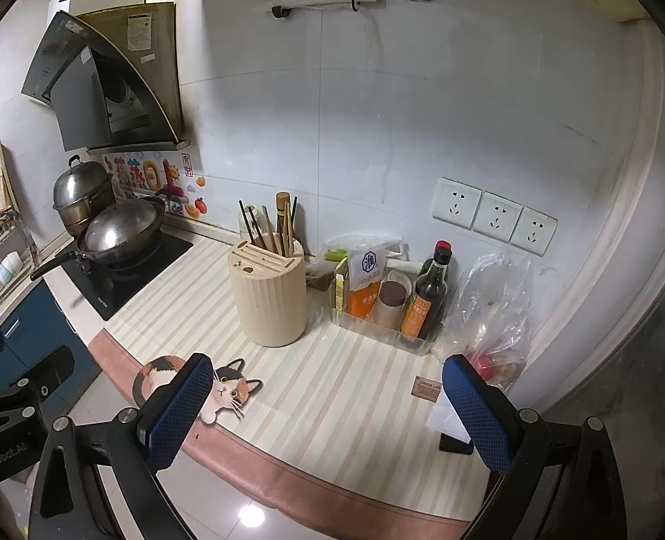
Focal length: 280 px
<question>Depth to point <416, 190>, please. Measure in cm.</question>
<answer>roughly 53.1 centimeters</answer>
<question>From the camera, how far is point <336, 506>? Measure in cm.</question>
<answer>roughly 33.4 centimeters</answer>
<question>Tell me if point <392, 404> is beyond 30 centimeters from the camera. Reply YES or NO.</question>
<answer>YES</answer>
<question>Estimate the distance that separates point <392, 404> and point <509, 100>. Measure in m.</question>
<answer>roughly 0.610 meters</answer>
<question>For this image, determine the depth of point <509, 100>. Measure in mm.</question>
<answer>roughly 341 millimeters</answer>
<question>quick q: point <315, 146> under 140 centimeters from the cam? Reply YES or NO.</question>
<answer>YES</answer>
